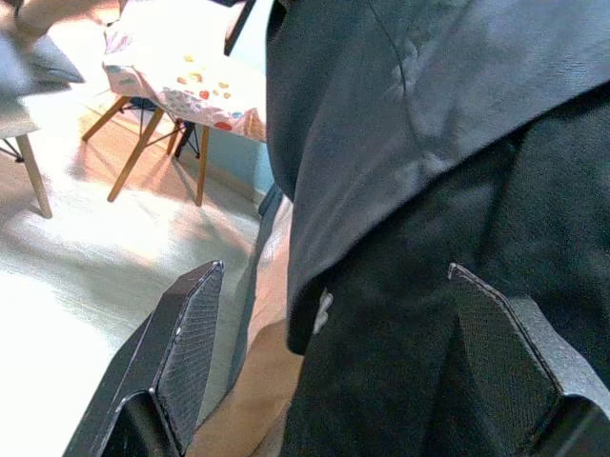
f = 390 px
Which one is more distant from the lens: point (27, 204) or point (591, 418)?
=> point (27, 204)
Who's closer to the camera, point (66, 156) or point (585, 245)?
=> point (585, 245)
Is point (30, 149) nearer the camera than point (547, 115) is?
=> No
